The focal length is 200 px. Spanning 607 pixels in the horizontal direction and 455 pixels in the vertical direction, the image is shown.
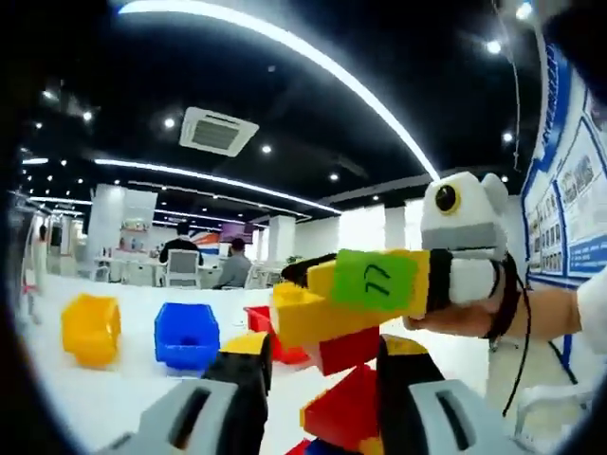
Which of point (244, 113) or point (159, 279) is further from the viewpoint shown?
point (159, 279)

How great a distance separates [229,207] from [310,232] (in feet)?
8.43

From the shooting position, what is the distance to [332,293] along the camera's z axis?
2.60 inches

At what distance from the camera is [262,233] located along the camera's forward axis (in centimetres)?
578.9

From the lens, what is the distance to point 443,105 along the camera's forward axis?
169.4 cm

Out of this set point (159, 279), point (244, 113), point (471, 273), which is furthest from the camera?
point (159, 279)

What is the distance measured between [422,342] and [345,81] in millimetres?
1985

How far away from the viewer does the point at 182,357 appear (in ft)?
0.72

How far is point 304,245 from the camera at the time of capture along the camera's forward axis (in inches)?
241.14

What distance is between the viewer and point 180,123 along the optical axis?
1.92 metres

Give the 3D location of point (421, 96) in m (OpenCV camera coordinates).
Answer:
(1.237, -1.764, 1.649)

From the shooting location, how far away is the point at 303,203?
5.09 metres

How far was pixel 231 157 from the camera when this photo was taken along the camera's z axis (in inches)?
124.54

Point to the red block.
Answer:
[346,408]

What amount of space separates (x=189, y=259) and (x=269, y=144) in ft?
7.02

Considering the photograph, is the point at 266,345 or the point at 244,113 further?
the point at 244,113

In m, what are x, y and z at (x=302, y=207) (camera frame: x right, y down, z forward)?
(-0.433, -1.060, 5.608)

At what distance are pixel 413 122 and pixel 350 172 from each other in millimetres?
1949
